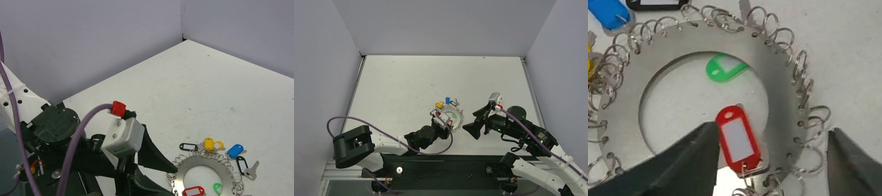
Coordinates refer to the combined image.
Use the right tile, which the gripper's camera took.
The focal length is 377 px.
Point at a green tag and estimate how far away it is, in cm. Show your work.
Pixel: (725, 67)
Endpoints: (709, 77), (735, 58)
Apparent size = √((735 - 709)² + (77 - 58)²) = 32 px
Actual size ≈ 2.4 cm
Distance = focal length × actual size / apparent size = 377 × 2.4 / 32 = 28.3 cm
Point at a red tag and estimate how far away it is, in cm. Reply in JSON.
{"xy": [738, 138], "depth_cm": 24.7}
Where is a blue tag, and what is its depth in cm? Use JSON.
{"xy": [606, 7], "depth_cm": 28.8}
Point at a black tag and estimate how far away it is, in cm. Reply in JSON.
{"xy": [657, 0], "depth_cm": 29.8}
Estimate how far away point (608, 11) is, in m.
0.286
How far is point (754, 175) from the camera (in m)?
0.239
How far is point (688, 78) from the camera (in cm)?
27.0
